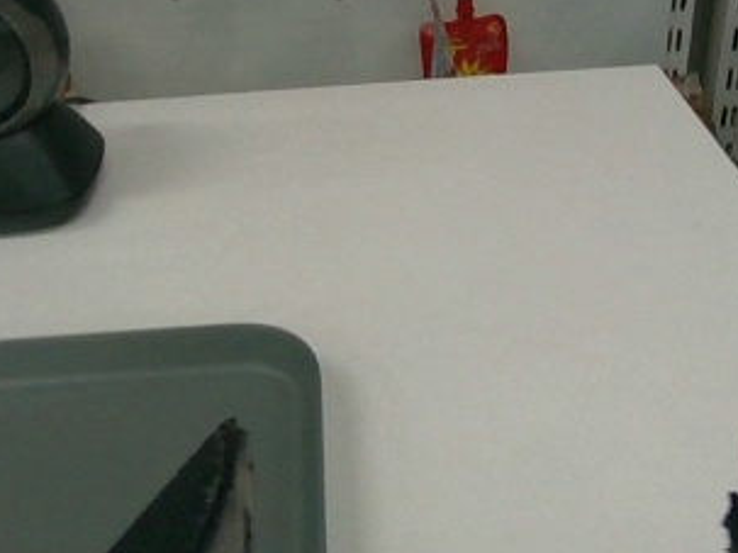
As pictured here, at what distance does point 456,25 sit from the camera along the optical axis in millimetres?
1038

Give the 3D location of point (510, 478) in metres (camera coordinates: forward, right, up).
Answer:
(0.357, 0.051, -0.073)

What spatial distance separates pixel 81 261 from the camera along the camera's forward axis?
19.43 inches

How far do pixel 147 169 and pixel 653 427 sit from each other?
1.088 ft

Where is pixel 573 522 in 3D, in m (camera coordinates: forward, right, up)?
(0.340, 0.071, -0.085)

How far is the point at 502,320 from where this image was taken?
0.435 meters

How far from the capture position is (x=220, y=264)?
0.486 meters

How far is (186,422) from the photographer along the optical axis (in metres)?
0.384

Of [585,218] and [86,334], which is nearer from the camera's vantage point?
[86,334]

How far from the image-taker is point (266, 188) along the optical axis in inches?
21.40

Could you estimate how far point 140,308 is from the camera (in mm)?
458

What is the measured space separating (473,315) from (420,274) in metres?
0.041

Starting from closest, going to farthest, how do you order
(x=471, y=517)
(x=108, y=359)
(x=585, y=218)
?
(x=471, y=517) → (x=108, y=359) → (x=585, y=218)

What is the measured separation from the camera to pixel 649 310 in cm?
43.4

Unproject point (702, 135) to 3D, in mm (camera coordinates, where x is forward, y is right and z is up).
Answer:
(571, 199, 85)

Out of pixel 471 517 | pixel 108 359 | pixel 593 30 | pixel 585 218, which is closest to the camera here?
pixel 471 517

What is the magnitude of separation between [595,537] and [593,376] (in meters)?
0.084

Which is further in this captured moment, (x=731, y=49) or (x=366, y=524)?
(x=731, y=49)

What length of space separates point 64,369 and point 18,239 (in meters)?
0.137

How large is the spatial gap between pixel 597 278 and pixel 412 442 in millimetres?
137

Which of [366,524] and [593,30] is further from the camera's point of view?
[593,30]

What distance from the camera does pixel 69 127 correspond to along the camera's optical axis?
52.6 cm

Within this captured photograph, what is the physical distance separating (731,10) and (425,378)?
0.855 meters
